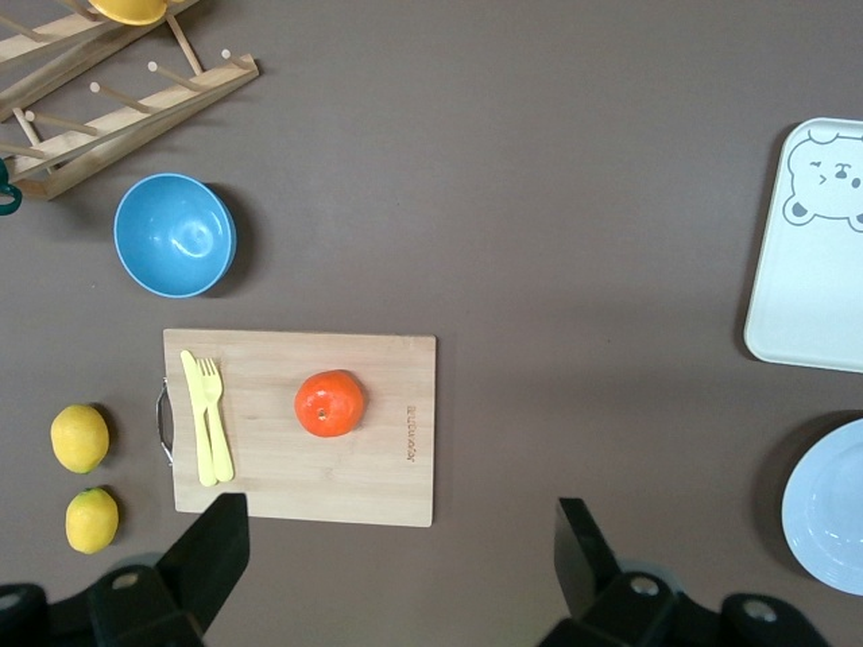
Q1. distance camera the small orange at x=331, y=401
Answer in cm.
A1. 57.1 centimetres.

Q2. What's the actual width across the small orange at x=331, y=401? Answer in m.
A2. 0.073 metres.

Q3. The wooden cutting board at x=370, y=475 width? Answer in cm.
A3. 32.4 centimetres.

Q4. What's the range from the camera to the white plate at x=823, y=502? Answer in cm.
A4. 60.6 centimetres.

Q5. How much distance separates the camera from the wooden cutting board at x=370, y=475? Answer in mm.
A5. 642 millimetres.

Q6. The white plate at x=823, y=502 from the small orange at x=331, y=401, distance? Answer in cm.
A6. 58.2 centimetres.

